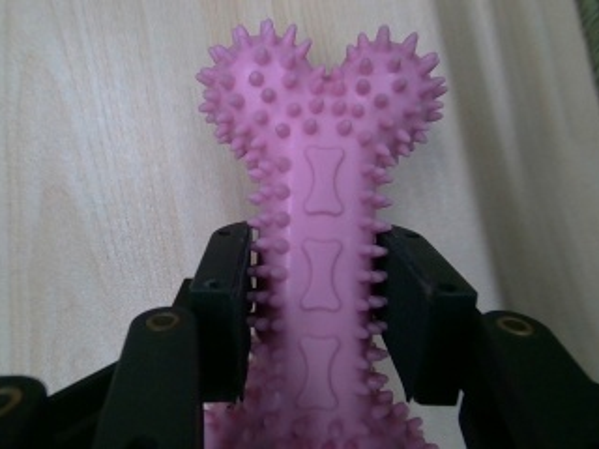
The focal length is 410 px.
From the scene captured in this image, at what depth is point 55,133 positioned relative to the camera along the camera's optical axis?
0.404 ft

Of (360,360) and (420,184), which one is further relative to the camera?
(420,184)

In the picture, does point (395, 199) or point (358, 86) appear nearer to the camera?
point (358, 86)

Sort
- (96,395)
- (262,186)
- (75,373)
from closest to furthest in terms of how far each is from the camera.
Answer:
1. (96,395)
2. (262,186)
3. (75,373)

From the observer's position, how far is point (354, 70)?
0.271 feet

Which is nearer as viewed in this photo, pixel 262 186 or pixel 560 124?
pixel 262 186

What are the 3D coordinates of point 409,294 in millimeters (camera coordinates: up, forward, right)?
(-13, 77, 20)

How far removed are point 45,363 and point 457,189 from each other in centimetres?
13.7

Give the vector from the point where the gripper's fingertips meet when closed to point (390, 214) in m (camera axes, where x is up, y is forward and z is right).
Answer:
(0.010, 0.014, 0.026)

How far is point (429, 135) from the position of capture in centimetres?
12.9

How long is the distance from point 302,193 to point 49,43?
0.107 metres

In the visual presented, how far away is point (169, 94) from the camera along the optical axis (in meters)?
0.126

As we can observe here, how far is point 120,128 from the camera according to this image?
0.124 meters

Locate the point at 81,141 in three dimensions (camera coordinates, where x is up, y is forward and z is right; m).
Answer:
(0.026, 0.124, -0.069)

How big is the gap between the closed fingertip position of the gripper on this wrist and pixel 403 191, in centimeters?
3.8

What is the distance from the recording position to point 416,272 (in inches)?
2.97

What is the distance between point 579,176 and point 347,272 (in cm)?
9.6

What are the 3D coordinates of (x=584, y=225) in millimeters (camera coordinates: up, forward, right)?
(0, 129, 87)

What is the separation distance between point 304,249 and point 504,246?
0.260 feet

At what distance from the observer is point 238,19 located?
129 millimetres

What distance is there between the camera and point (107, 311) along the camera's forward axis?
0.120m

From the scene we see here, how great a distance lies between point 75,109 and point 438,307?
0.120 metres

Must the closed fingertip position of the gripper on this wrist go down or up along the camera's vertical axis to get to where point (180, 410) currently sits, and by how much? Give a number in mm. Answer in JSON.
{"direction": "down", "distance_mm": 16}

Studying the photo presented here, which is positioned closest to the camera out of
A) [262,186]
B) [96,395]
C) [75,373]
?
[96,395]

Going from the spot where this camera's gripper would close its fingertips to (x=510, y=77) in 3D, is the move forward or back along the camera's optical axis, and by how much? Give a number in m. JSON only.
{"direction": "forward", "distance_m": 0.019}

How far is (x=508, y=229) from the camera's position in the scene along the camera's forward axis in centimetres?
12.8
